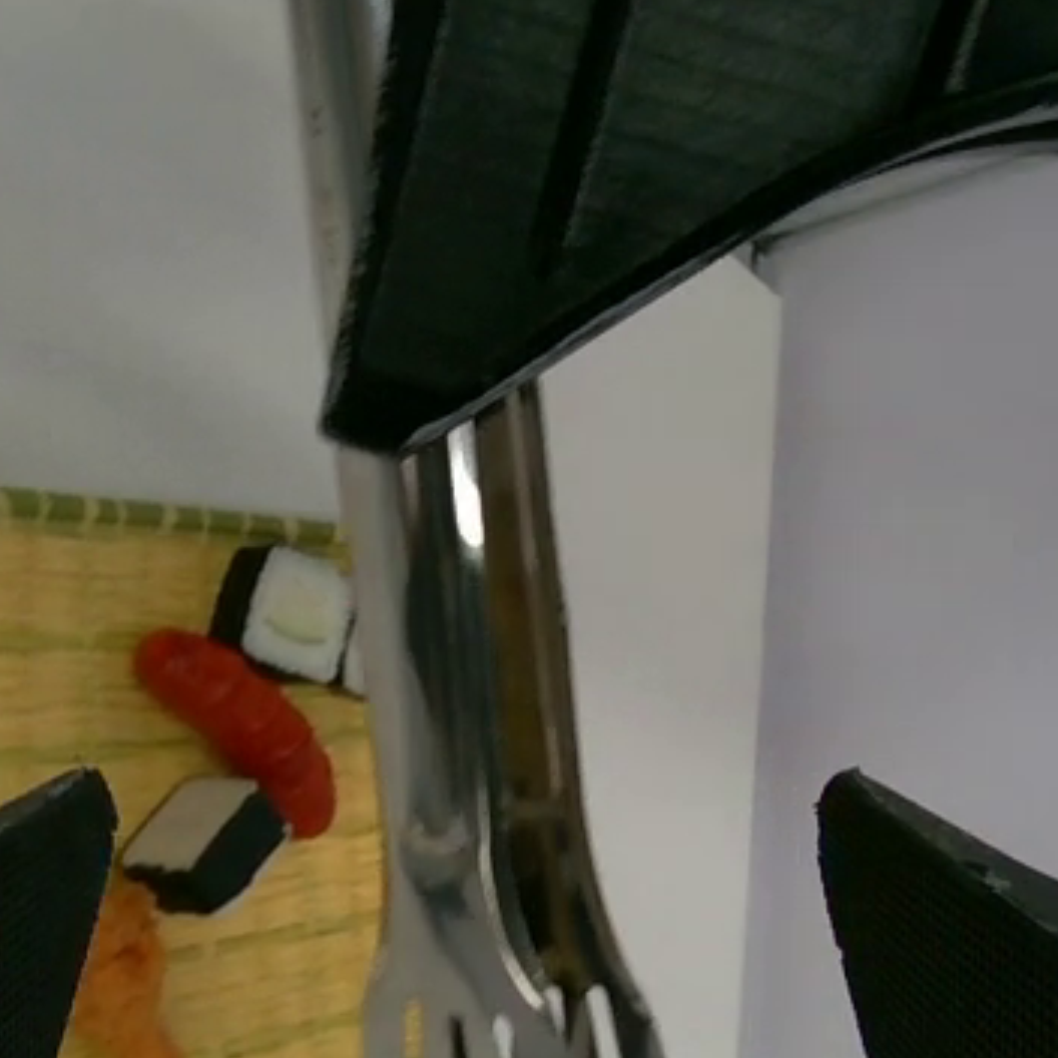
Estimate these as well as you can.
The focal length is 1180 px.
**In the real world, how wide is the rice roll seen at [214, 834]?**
approximately 0.04 m

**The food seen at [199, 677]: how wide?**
approximately 0.03 m

